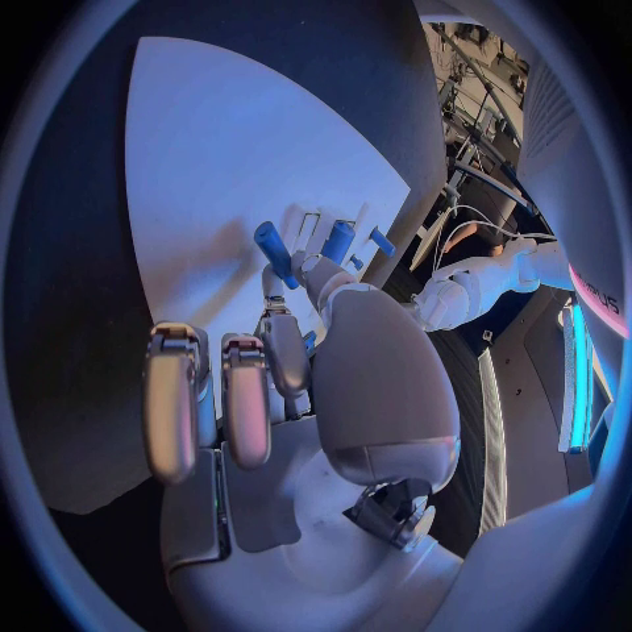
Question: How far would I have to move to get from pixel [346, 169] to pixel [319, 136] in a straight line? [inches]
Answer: 1.9 in

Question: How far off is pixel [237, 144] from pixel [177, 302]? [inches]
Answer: 3.7 in

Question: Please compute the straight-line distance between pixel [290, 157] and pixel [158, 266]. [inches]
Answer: 4.0 in

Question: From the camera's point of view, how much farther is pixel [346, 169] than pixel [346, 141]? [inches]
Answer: 0.8 in

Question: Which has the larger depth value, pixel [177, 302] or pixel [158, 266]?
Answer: pixel [177, 302]

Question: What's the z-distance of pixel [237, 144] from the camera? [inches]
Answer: 3.0 in

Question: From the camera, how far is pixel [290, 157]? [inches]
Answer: 4.0 in

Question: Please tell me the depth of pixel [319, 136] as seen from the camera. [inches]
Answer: 4.1 in

